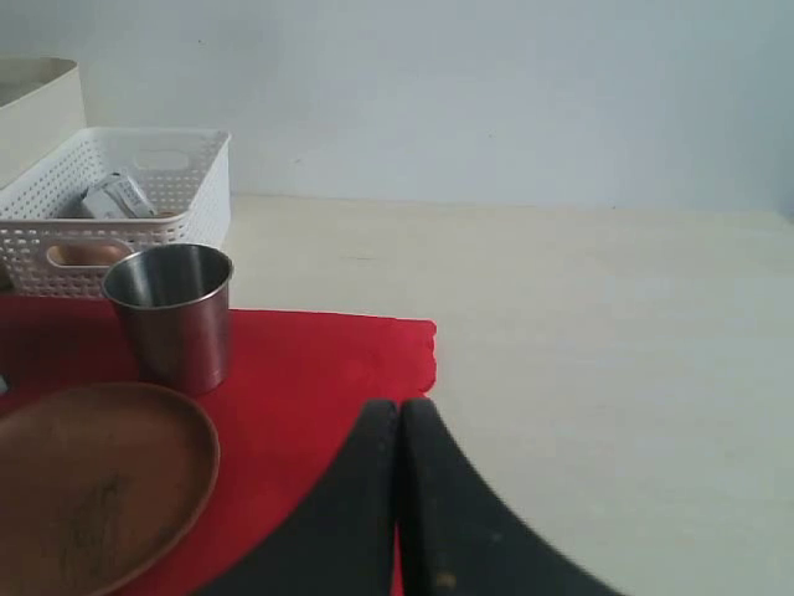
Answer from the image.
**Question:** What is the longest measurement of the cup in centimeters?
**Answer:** 9

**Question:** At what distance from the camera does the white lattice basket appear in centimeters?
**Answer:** 63

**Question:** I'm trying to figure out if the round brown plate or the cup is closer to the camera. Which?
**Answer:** round brown plate

